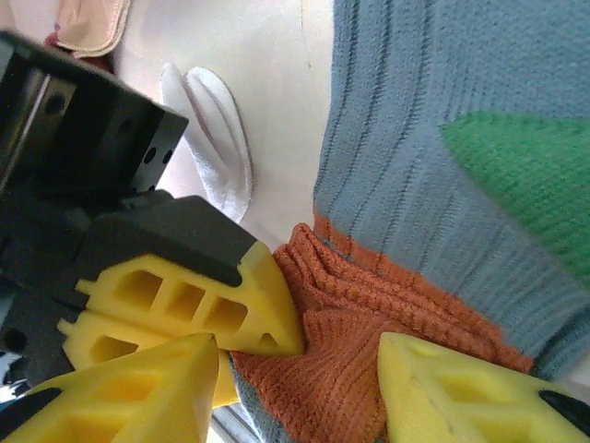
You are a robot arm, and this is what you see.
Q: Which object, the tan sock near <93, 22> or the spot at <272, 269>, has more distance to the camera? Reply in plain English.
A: Farther: the tan sock near <93, 22>
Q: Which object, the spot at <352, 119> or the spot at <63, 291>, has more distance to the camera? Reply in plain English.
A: Farther: the spot at <352, 119>
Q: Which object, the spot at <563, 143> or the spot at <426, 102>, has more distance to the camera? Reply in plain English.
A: Farther: the spot at <426, 102>
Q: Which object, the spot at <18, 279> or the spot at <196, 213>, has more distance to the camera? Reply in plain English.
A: Farther: the spot at <196, 213>
